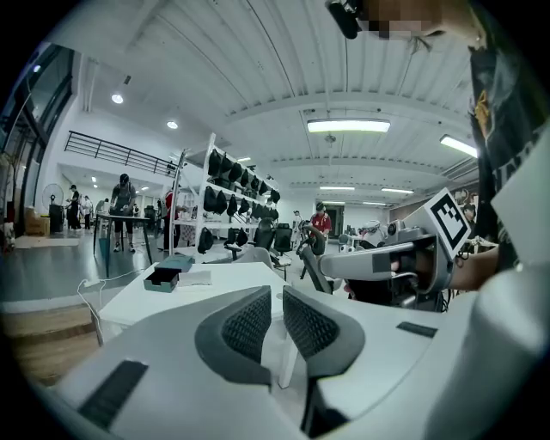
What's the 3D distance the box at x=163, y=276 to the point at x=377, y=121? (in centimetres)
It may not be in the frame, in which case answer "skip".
260 centimetres
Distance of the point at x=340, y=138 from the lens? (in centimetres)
224 centimetres
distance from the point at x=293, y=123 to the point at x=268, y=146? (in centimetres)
96 centimetres
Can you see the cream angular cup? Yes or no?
No
